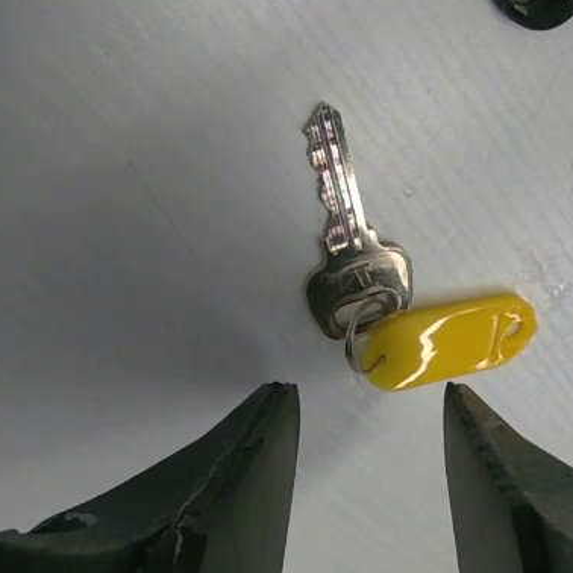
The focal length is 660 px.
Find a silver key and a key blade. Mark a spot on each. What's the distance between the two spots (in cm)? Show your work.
Silver key: pixel (364, 270), depth ~ 15.2 cm
Key blade: pixel (325, 128), depth ~ 13.3 cm
Offset across the image ~ 2.9 cm
Depth offset = 15.2 - 13.3 = 1.9 cm
Straight-line distance = sqrt(offset across the image**2 + depth offset**2) = sqrt(2.9**2 + 1.9**2) = 3.5 cm
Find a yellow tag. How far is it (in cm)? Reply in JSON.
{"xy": [440, 343], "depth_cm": 16.7}
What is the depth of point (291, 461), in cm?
13.7
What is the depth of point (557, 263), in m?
0.173
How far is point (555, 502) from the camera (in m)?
0.080
